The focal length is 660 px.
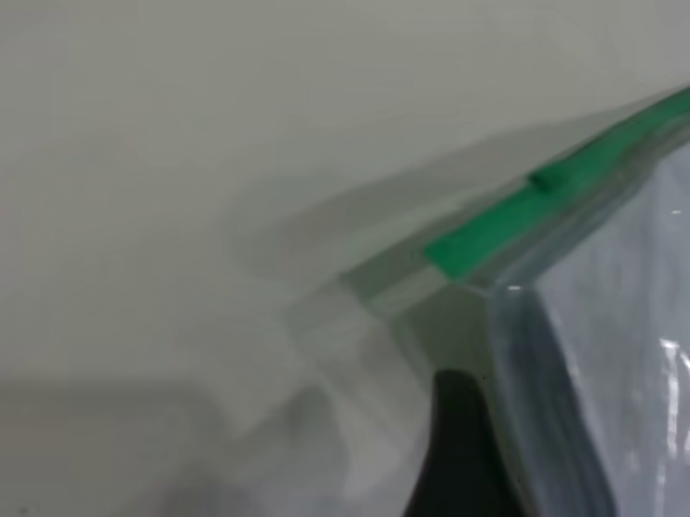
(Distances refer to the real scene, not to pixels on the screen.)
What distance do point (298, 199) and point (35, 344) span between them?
2.95 inches

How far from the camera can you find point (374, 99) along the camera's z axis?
206 mm

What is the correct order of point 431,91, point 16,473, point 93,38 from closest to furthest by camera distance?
point 16,473, point 93,38, point 431,91

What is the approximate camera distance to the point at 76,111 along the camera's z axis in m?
0.159

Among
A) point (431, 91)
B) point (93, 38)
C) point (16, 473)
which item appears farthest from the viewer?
point (431, 91)

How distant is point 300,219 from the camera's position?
18.1cm

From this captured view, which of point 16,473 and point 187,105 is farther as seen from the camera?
point 187,105

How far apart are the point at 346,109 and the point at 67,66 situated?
0.077m

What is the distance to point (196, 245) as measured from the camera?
16.4 centimetres

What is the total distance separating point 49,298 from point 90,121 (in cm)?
4.5

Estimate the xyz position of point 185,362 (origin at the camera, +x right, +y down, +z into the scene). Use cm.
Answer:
(-3.9, 2.3, 15.5)

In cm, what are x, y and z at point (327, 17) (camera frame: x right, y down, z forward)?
(-0.8, -7.8, 20.7)

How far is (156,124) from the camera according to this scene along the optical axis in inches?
6.62

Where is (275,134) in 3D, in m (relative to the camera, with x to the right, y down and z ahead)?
(-0.022, -0.037, 0.185)

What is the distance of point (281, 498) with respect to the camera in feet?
0.519

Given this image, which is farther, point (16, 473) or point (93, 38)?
point (93, 38)

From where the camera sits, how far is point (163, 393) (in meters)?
0.151

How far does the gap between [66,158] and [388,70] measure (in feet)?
0.342

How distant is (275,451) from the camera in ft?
0.525

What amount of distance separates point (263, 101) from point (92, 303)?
7.4 cm

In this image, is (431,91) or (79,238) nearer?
(79,238)

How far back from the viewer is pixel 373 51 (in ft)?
0.691
